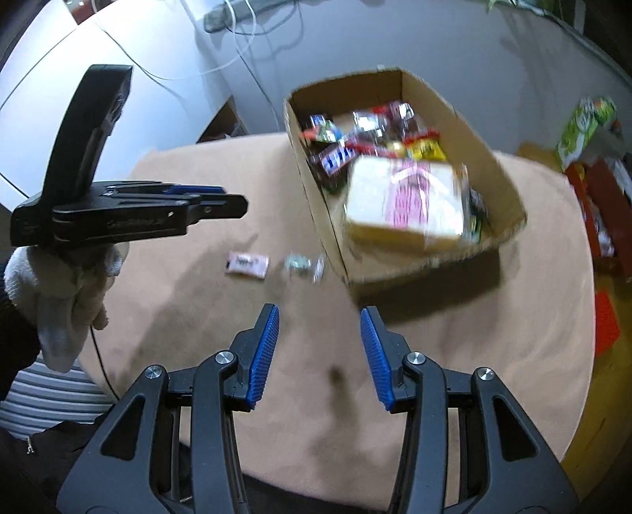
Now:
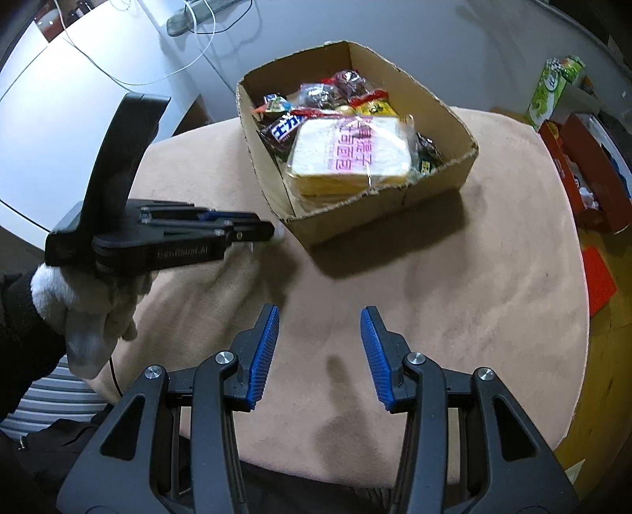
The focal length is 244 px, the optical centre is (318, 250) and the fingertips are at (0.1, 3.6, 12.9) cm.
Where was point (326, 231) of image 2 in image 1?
[379, 287]
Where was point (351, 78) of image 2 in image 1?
[407, 114]
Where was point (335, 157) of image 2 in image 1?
[393, 209]
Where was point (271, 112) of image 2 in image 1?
[322, 141]
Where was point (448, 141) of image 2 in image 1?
[498, 202]
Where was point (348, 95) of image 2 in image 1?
[402, 132]
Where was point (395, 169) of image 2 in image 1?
[449, 230]
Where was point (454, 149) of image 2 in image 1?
[502, 212]
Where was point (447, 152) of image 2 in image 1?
[495, 212]
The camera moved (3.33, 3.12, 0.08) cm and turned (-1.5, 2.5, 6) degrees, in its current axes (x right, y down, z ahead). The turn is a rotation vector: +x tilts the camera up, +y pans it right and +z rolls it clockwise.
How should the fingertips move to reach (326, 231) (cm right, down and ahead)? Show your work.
Same point in image 1: (379, 287)
Lens distortion: small
With the camera's turn undone = (379, 287) rotated by (1.5, -2.5, -6) degrees = (371, 274)
Disparity in x = 371 − 326 = 45 px
Pixels from centre = 371 − 318 = 53 px
Depth = (focal length × move right − pixels from centre × move ahead) ÷ disparity = (244 × 3.33 − 53 × 0.08) ÷ 45 = (812.52 − 4.24) ÷ 45 = 808.28 ÷ 45 = 18.0 cm
Right of the camera = (x − centre x) × depth ÷ focal length = (326 − 318) × 18.0 ÷ 244 = 0.6 cm
Down from the camera = (y − centre y) × depth ÷ focal length = (231 − 250) × 18.0 ÷ 244 = -1.4 cm
From the fingertips = (right, down, depth) − fingertips = (0.6, -1.4, 18.0) − (0.1, 3.6, 12.9) = (0.5, -5.0, 5.1) cm
Would closing now pinch that exact spot? no
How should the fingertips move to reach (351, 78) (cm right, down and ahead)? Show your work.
Same point in image 1: (407, 114)
Lens distortion: too large to triangulate
Estimated depth ≈ 22.9 cm
Right of the camera ≈ 3.9 cm
Down from the camera ≈ -19.9 cm
From the fingertips = (right, down, depth) − fingertips = (3.9, -19.9, 22.9) − (0.1, 3.6, 12.9) = (3.8, -23.5, 10.0) cm
Would closing now pinch that exact spot? no
